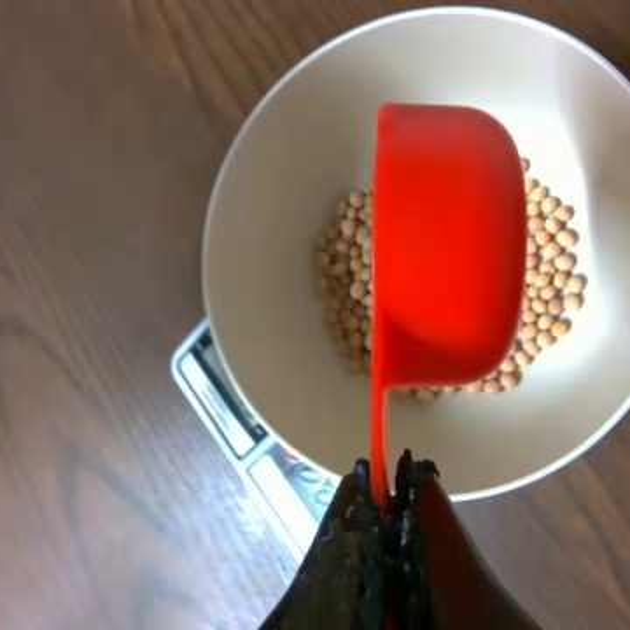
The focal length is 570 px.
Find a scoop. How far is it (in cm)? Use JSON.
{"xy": [450, 193], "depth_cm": 9.0}
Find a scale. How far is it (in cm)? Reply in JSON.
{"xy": [291, 487], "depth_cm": 29.5}
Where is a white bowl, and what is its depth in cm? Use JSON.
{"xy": [480, 58], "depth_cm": 20.6}
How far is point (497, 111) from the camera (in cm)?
22.9
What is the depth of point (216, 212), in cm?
21.4
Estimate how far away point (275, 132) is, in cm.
21.9
